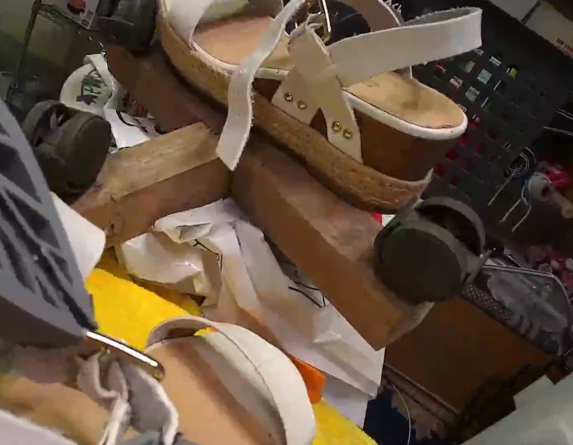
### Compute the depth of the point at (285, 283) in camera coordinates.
Roughly 34.6 cm from the viewpoint.

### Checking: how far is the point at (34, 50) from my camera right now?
About 242.2 cm from the camera.

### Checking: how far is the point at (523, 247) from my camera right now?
Roughly 210.7 cm from the viewpoint.

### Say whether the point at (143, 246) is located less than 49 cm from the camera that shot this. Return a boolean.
True

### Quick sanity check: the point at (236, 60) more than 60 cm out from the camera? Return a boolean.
False

